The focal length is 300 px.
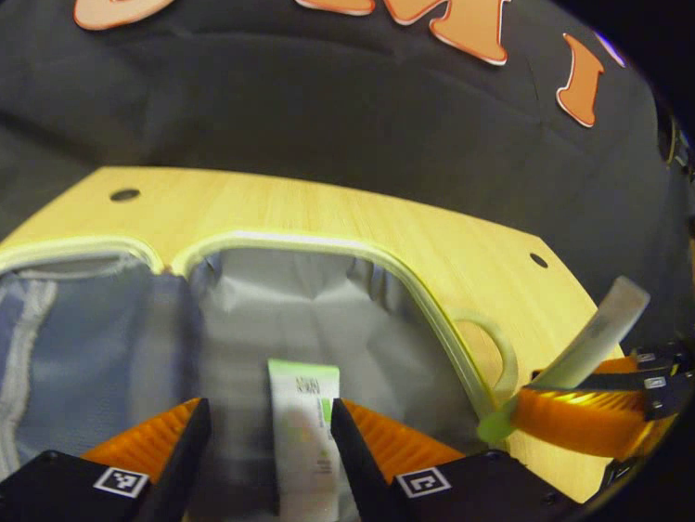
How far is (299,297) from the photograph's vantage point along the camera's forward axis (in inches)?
11.73

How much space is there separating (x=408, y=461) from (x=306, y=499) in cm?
9.7

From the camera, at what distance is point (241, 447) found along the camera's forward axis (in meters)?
0.15

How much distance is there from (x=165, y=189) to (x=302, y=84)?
0.33 metres

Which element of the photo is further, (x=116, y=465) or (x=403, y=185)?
(x=403, y=185)

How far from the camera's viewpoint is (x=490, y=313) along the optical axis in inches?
15.95

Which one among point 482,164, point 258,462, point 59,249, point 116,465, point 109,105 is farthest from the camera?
point 482,164

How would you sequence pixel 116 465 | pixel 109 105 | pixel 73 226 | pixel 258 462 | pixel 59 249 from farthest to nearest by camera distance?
pixel 109 105 → pixel 73 226 → pixel 59 249 → pixel 258 462 → pixel 116 465

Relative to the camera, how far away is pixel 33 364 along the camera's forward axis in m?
0.11

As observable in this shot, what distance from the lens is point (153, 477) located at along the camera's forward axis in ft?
0.17

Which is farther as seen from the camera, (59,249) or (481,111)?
(481,111)

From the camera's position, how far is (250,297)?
28.0 centimetres

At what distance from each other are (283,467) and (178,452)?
9.4cm

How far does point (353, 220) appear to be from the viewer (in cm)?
51.1

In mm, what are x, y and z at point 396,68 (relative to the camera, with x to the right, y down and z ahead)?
(110, -367, 404)

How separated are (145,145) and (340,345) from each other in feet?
1.85

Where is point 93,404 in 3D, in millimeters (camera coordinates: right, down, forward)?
(-154, 105, 115)

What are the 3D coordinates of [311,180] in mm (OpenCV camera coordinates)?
(-68, -186, 584)

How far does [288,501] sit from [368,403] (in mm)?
106

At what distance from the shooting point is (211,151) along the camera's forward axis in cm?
50.1

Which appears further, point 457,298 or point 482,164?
point 482,164

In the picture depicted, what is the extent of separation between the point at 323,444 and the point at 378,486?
0.355 ft

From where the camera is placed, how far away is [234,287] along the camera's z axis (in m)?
0.28
